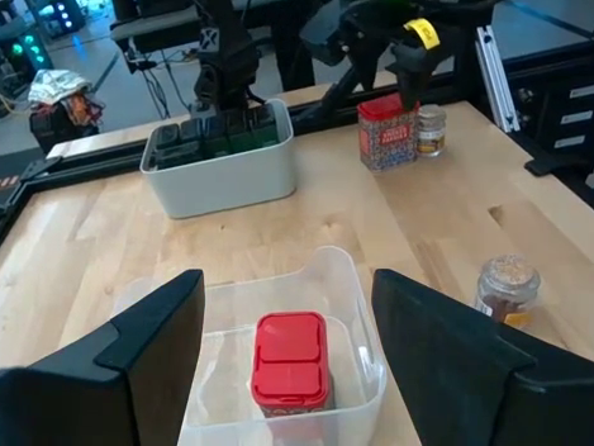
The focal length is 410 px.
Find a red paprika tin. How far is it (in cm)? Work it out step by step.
Position in the image: (291, 361)
Endpoints: (285, 312), (293, 412)
Span in pixels = √((293 − 285)² + (412 − 312)²) = 100 px
Actual span ≈ 6.6 cm
Depth = focal length × actual span / span in pixels = 410 × 6.6 / 100 = 27.1 cm
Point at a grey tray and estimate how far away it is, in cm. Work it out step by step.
Position in the image: (223, 174)
Endpoints: (153, 187), (293, 143)
Span in pixels = √((293 − 153)² + (187 − 143)²) = 147 px
Actual span ≈ 18.1 cm
Depth = focal length × actual span / span in pixels = 410 × 18.1 / 147 = 50.5 cm
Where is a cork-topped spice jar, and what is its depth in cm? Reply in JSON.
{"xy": [505, 288], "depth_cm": 30.8}
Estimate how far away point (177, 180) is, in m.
0.51
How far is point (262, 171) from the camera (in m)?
0.50
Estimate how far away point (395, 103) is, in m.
0.50
